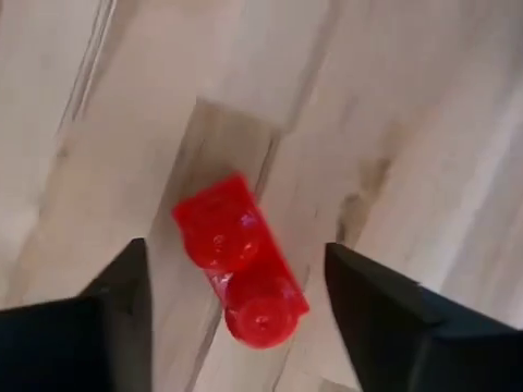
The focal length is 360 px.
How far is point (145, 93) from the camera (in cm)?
14.5
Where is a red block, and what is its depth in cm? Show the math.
Pixel: (232, 249)
Endpoints: (211, 282), (278, 248)
Size in pixels = sqrt((278 - 211)^2 + (282 - 248)^2) = 75 px
Real size: about 2.7 cm
Depth = focal length * real size / size in pixels = 360 * 2.7 / 75 = 13.0 cm
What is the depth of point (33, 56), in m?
0.144
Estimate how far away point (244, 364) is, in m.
0.162
